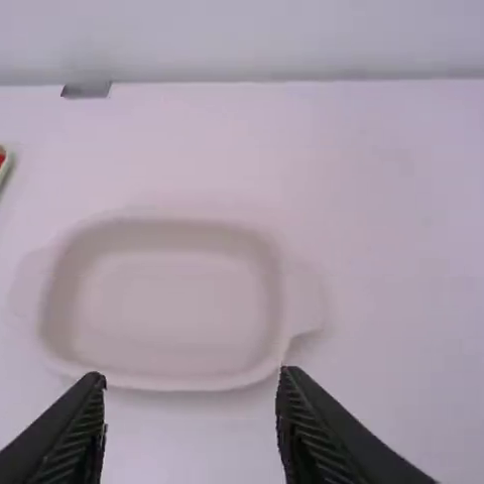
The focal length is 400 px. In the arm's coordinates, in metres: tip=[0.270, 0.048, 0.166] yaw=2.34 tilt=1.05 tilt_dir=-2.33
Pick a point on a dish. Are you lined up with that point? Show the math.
Dish: at (169, 303)
Where the gripper would land if lowered vertically: (222, 469)
Gap right in the picture ≈ -0.038 m
Gap up in the picture ≈ 0.123 m
Picture right, in the arm's axes = (cos(yaw), sin(yaw)) = (cos(2.34), sin(2.34)) = (-0.696, 0.718)
Picture up, in the arm's axes = (-sin(yaw), cos(yaw)) = (-0.718, -0.696)
Move = gap right · picture right + gap up · picture up = -0.038 · (-0.696, 0.718) + 0.123 · (-0.718, -0.696) = (-0.062, -0.113) m
Goal = tip + move = (0.270, 0.048) + (-0.062, -0.113) = (0.208, -0.065) m
Distance to move = √((-0.062)² + (-0.113)²) = 0.129 m
Lined up (within 0.02 m)? 0.129 ≥ 0.02, so no
